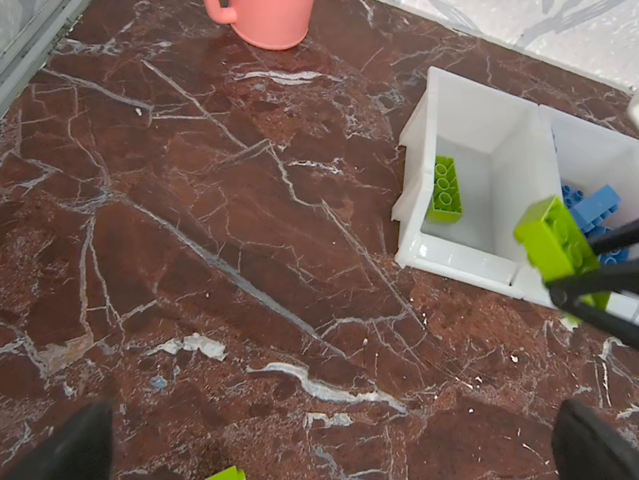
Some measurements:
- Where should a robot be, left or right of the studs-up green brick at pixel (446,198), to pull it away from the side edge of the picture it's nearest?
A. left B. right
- A. left
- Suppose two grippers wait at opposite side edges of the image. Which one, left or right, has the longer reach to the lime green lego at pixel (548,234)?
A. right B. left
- B. left
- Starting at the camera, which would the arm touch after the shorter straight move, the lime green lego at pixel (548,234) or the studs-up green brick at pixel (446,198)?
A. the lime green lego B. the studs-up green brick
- A. the lime green lego
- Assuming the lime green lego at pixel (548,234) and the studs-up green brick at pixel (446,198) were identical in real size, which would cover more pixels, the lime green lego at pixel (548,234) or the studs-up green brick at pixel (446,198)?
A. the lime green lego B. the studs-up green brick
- A. the lime green lego
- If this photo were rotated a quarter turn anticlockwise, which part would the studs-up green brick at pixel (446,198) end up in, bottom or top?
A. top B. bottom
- A. top
